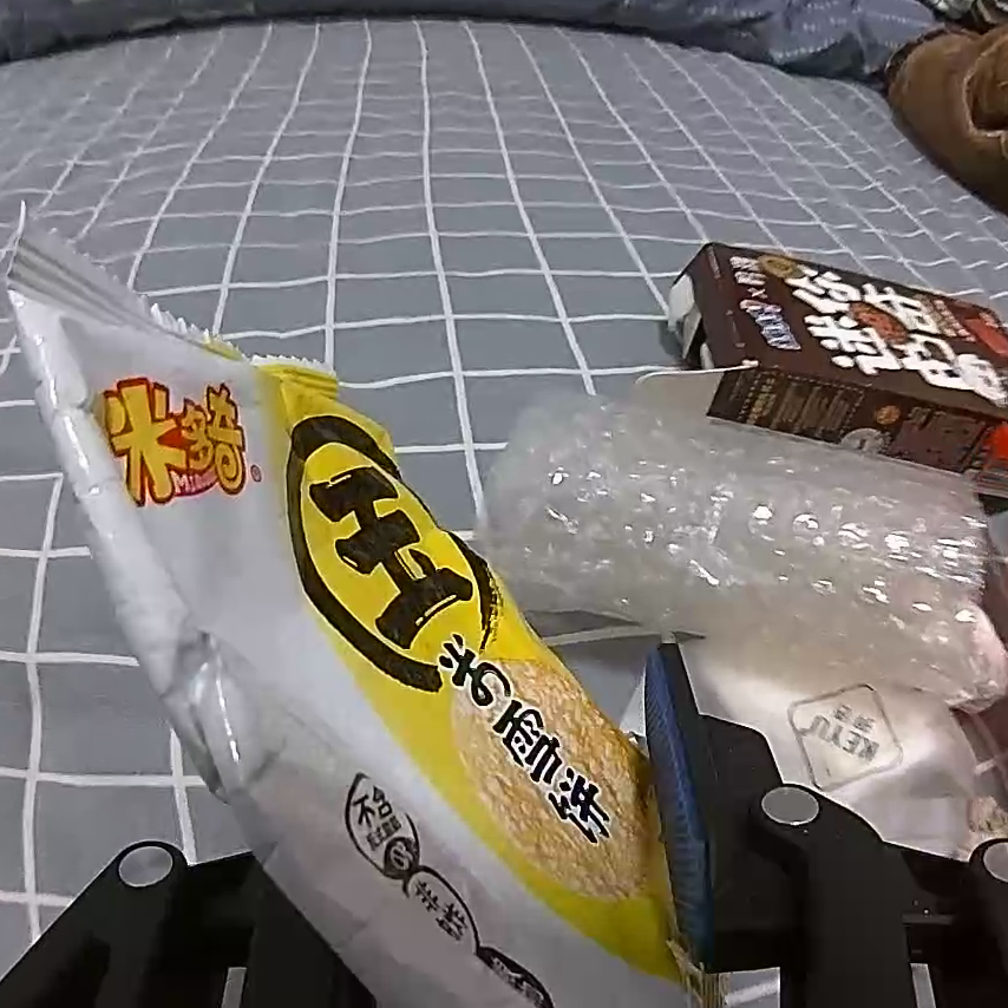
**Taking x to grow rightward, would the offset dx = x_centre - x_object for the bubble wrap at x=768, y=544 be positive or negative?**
negative

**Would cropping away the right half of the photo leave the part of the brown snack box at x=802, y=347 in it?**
no

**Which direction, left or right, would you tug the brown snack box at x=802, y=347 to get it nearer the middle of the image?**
left

